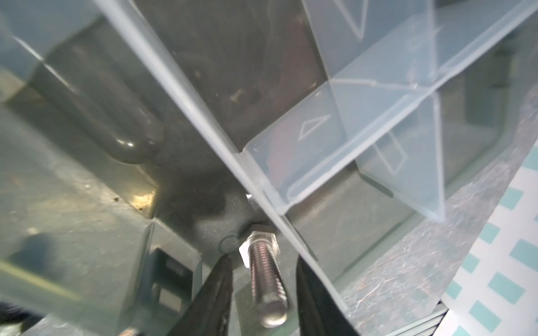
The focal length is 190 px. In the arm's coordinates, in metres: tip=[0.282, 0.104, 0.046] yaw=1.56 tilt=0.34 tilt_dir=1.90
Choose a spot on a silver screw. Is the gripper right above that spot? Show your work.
Silver screw: at (260, 246)
Where the gripper would land: (262, 268)
Error right in the picture ≈ 0.003 m
Error up in the picture ≈ 0.000 m
Picture right, in the arm's axes = (cos(yaw), sin(yaw)) = (cos(1.56), sin(1.56)) = (0.011, 1.000)
Picture up, in the arm's axes = (-sin(yaw), cos(yaw)) = (-1.000, 0.011)
Move = error right × picture right + error up × picture up = 0.003 × (0.011, 1.000) + 0.000 × (-1.000, 0.011) = (0.000, 0.003) m
Target = tip + move = (0.282, 0.104) + (0.000, 0.003) = (0.282, 0.107) m
Distance to move = √(0.000² + 0.003²) = 0.003 m
Lined up (within 0.02 m)? 0.003 < 0.02, so yes
